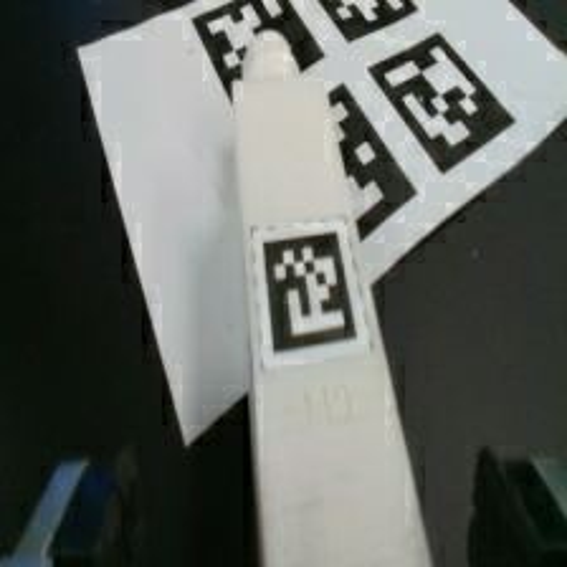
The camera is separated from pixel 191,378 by 5 in.
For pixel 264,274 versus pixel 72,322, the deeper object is pixel 72,322.
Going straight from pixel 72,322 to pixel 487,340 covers 5 in.
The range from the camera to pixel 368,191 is 6 in.
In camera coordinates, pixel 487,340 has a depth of 5 in.
